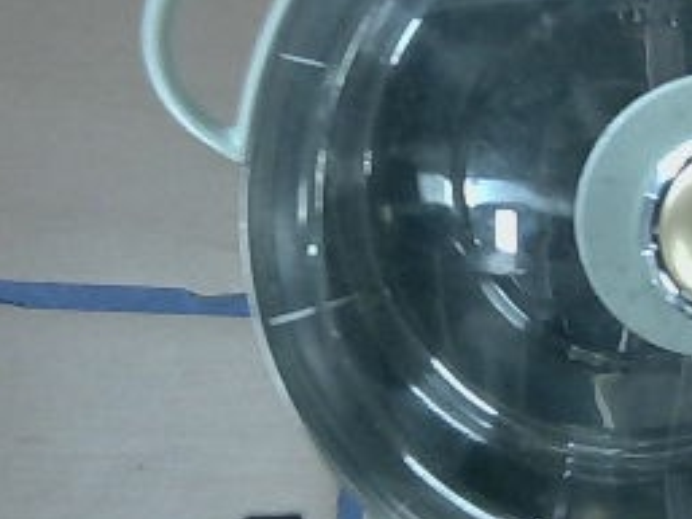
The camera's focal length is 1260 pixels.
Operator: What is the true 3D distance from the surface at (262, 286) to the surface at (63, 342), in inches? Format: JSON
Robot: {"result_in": 6.7}
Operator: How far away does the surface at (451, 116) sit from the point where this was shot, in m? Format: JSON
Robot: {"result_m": 0.333}
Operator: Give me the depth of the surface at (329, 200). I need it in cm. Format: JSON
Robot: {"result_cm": 34.3}
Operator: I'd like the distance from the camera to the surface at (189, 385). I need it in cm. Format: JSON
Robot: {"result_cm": 49.0}
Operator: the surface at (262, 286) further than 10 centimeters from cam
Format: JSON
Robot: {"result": true}
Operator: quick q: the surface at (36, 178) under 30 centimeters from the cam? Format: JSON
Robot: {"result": false}
